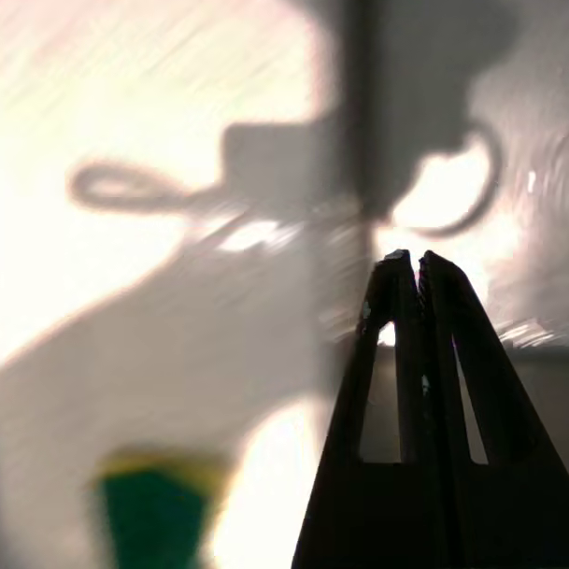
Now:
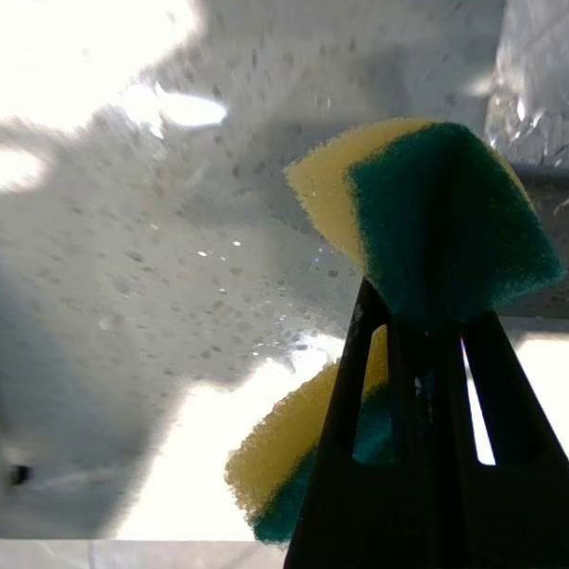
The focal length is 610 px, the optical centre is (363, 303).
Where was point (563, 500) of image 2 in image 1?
on the gripper
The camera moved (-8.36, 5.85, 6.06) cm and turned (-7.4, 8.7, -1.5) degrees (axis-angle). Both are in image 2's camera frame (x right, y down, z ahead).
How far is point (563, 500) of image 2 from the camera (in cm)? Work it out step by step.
Same point in image 1: it moves with the camera, so can't triangulate
Depth by eye ≈ 7.9 cm
